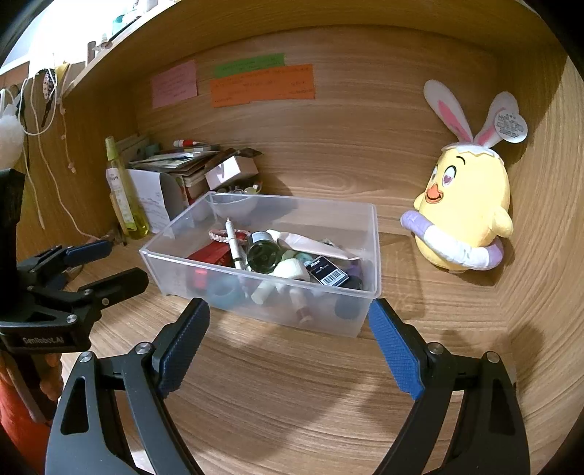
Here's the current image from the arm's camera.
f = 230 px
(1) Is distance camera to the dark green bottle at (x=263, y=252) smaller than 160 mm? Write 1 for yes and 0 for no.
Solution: 0
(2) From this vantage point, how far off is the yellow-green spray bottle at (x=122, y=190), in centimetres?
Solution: 33.2 cm
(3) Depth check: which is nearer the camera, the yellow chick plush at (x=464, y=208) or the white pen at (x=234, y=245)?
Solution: the yellow chick plush
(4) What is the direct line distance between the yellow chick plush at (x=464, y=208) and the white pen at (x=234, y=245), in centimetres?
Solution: 29.3 cm
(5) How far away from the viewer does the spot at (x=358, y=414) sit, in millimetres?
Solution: 142 mm
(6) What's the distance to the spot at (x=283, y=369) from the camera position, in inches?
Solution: 7.3 in
